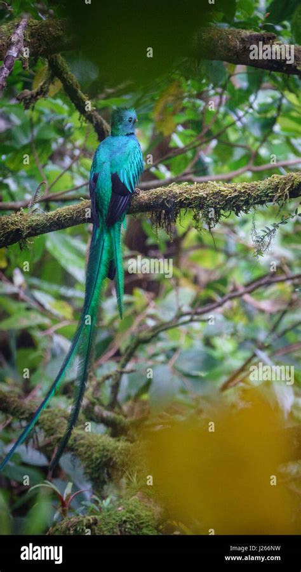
Query: If I'm looking through this camera, how far away is the thick tree branch at (78,96) (metres)? No need to be exact. Answer in JSON.
Result: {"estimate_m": 2.0}
Query: narrower than 0.08 metres, the thick tree branch at (78,96)? Answer in JSON.
Result: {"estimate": true}
